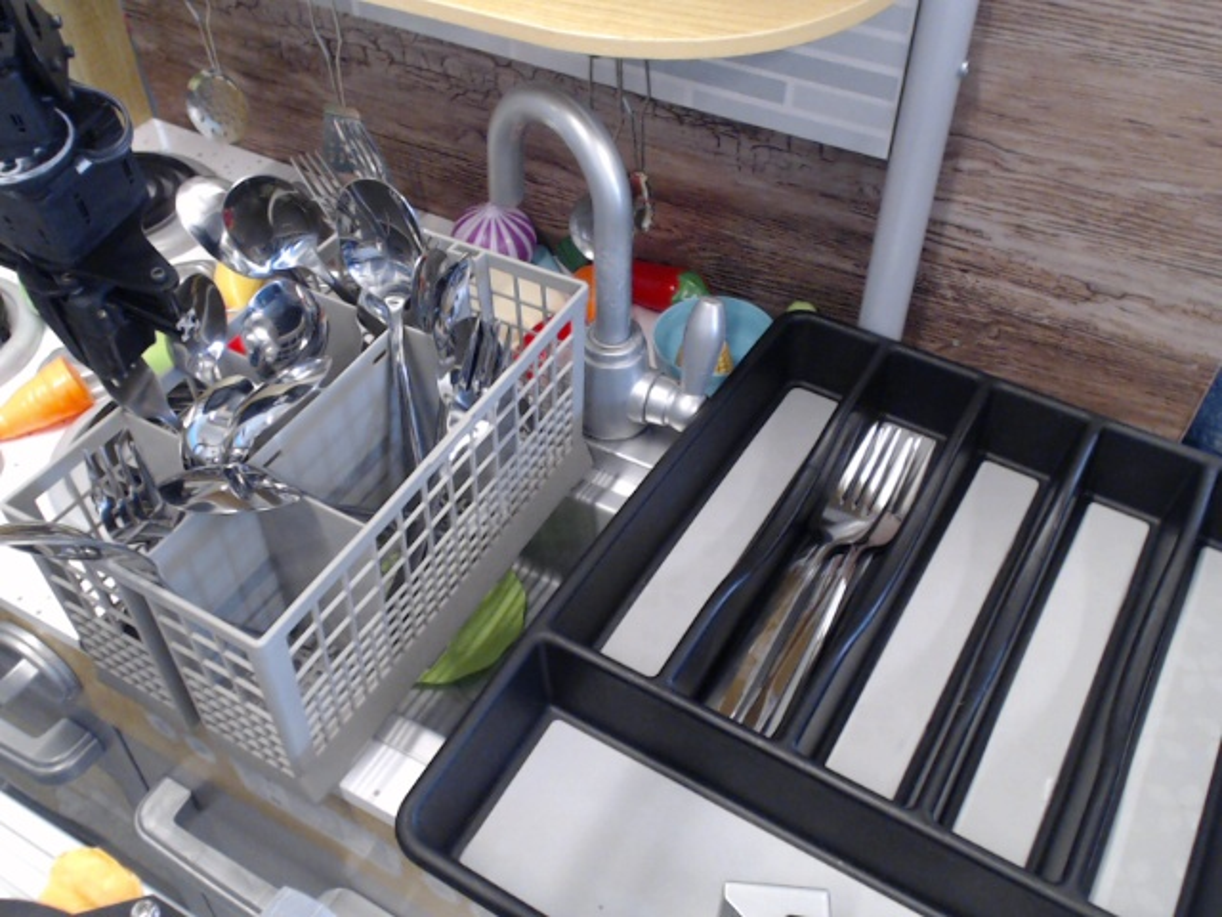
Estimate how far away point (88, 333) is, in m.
0.450
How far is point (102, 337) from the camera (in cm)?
44.7
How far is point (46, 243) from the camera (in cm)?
41.8
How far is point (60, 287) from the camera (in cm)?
45.1
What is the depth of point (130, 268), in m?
0.422
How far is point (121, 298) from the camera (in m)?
0.438
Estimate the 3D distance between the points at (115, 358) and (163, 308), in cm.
4.1
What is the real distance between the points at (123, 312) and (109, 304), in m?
0.007
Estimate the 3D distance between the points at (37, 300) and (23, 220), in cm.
4.6
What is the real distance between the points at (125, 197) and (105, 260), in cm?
2.8
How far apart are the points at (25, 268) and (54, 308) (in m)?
0.018
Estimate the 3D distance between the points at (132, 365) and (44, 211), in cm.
8.6
